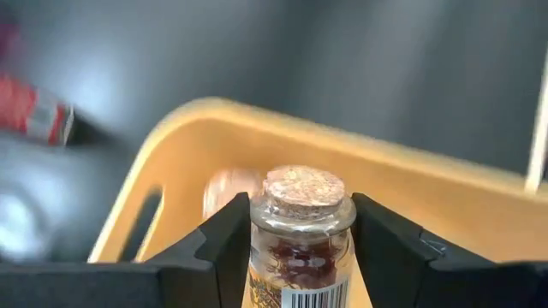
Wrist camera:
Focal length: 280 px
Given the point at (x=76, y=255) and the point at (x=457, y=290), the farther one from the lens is the point at (x=76, y=255).
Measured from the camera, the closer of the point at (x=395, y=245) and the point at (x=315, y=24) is the point at (x=395, y=245).
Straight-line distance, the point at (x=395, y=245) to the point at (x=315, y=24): 0.213 metres.
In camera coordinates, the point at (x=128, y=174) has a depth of 0.234 metres.
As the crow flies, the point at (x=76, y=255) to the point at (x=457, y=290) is 0.267 metres.
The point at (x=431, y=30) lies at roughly 0.213 metres from the camera.
